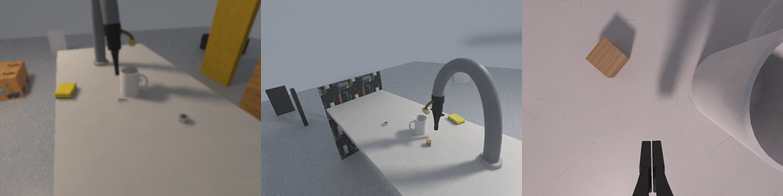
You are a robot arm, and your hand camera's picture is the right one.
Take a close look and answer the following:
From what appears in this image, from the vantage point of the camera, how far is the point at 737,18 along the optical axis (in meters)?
0.167

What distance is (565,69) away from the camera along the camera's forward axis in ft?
0.569

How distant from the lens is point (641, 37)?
169 mm

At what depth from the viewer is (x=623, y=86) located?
17.6 cm

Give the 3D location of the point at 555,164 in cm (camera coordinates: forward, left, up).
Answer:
(18.8, 11.2, -7.7)

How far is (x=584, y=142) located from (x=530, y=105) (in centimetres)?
7.1

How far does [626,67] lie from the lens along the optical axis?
6.83 inches

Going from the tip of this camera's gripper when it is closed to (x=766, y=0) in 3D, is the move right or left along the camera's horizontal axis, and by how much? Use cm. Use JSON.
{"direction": "right", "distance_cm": 11.6}

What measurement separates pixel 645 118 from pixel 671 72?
5.7 cm

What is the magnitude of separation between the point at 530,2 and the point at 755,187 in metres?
0.319

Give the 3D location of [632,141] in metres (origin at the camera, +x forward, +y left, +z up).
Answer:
(0.185, 0.022, -0.049)

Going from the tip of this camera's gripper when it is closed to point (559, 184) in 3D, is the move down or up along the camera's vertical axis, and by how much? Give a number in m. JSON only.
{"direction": "down", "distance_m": 0.057}

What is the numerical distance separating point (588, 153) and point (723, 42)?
191 millimetres

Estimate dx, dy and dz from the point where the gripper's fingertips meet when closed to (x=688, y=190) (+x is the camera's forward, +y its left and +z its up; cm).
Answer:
(5.7, -4.3, -6.4)

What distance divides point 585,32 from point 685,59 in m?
0.107

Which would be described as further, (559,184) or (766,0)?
(559,184)

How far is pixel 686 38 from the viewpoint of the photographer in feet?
0.557

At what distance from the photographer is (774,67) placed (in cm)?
14.8

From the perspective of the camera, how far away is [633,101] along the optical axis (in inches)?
7.03

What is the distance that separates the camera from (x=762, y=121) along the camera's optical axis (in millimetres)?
150

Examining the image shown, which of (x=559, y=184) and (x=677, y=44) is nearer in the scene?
(x=677, y=44)

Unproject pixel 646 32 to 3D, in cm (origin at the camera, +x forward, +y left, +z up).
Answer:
(16.9, 0.7, 6.7)

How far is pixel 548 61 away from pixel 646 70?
10.3 cm

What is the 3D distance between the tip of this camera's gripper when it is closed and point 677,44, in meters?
0.109
